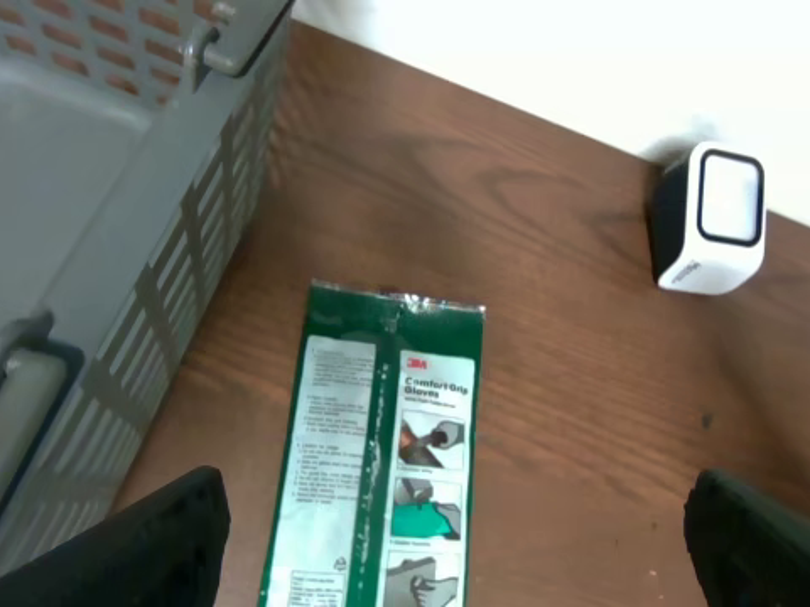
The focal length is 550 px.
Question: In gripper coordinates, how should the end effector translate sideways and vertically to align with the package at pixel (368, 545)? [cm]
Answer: 5.9 to the left and 24.3 down

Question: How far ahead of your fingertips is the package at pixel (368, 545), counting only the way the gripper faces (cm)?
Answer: 19.5

